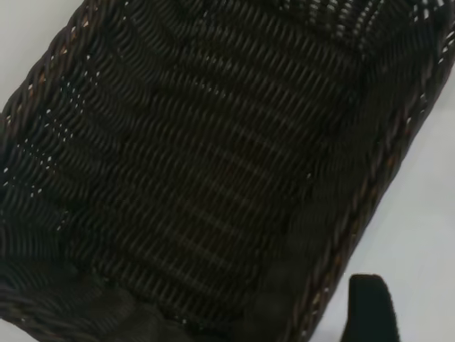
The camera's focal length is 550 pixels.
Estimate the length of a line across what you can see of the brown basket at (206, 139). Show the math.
True size ≈ 19.7 cm
Opposite edges: (46, 53), (365, 223)
Size in pixels = sqrt((365 - 46)^2 + (223 - 53)^2) = 361 px
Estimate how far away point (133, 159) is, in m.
0.389
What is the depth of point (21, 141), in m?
0.295
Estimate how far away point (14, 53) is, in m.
0.426
